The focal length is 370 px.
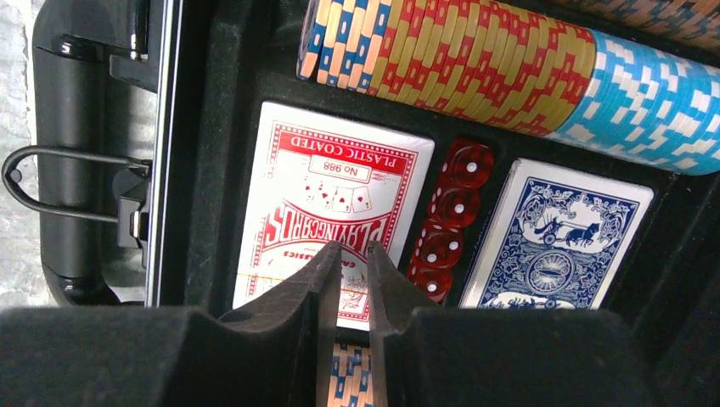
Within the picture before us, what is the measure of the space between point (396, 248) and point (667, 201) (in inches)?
4.66

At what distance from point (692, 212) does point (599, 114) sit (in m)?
0.069

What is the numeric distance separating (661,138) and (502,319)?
5.29 inches

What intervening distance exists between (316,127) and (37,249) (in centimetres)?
14.7

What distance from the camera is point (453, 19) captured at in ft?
0.358

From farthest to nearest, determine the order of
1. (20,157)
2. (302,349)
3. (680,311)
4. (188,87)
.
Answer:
(680,311) → (20,157) → (188,87) → (302,349)

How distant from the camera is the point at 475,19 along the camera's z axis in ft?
0.362

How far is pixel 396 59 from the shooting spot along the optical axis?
0.366 feet

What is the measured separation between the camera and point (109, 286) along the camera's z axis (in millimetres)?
166

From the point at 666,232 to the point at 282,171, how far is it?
0.532 ft

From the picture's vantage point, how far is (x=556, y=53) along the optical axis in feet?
0.376

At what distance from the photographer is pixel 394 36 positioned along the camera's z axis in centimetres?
10.8

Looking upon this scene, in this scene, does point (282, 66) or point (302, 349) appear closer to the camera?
point (302, 349)

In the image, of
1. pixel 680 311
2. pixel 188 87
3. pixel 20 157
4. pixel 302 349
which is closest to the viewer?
pixel 302 349

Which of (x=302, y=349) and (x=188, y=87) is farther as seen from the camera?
(x=188, y=87)

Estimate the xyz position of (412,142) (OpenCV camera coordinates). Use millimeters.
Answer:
(17, -22, 138)

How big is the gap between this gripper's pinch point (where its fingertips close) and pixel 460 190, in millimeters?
50

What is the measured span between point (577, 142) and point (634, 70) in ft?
0.091

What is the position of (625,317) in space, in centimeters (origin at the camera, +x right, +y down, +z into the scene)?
(11.8, 5.3, 16.6)

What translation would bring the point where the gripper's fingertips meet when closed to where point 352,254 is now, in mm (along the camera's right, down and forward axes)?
(0, 3, 3)

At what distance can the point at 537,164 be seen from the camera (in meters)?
0.148

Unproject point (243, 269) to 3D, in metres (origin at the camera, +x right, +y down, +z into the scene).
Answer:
(-0.051, 0.028, 0.151)

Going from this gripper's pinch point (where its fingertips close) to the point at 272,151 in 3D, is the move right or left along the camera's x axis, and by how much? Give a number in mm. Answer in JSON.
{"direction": "left", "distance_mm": 29}

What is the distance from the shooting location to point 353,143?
13.6 cm

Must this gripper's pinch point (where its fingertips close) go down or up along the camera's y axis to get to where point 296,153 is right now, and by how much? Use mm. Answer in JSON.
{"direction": "up", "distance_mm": 37}

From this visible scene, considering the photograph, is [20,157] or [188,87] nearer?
[188,87]

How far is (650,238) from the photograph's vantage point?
16.0 cm
